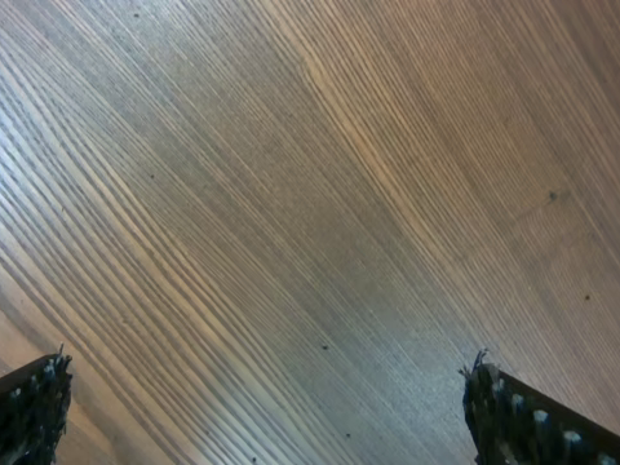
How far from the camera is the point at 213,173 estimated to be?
0.25 m

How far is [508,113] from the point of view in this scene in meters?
0.27

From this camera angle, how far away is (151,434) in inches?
11.74

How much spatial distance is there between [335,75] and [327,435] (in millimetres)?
255

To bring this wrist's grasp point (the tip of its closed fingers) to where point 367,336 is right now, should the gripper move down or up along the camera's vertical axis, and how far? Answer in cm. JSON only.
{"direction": "down", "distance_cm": 3.9}

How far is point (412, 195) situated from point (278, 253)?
0.305 feet

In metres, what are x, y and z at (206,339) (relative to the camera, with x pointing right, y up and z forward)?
(-0.072, -0.073, 0.281)

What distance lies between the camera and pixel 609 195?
0.29 meters

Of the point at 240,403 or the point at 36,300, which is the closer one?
the point at 36,300

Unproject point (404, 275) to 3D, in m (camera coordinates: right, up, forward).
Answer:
(0.063, -0.029, 0.287)

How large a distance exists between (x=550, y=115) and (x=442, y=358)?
176 millimetres

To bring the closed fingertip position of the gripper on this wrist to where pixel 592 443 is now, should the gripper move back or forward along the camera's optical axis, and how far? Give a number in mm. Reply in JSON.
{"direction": "back", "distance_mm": 30}

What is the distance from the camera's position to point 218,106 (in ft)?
0.79

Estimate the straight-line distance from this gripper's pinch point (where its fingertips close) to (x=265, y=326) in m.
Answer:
0.19

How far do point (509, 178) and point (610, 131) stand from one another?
0.07m

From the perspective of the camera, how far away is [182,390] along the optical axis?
0.29 meters

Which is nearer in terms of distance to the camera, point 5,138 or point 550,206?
point 5,138

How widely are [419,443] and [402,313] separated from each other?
0.12 m

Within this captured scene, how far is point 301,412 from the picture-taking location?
0.31m

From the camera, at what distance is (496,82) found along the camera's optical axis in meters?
0.26

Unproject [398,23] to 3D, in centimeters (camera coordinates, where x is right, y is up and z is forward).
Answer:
(5.0, 11.9, 24.3)

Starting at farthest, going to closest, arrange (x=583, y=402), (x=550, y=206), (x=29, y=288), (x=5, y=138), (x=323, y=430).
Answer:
(x=583, y=402) > (x=323, y=430) > (x=550, y=206) > (x=29, y=288) > (x=5, y=138)

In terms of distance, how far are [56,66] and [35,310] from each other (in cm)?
15.5

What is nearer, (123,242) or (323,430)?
(123,242)

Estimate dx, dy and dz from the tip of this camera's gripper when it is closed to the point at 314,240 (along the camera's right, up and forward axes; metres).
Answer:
(0.012, 0.029, 0.177)

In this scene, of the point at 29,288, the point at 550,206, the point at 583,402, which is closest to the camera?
the point at 29,288

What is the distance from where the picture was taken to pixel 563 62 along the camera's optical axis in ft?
0.86
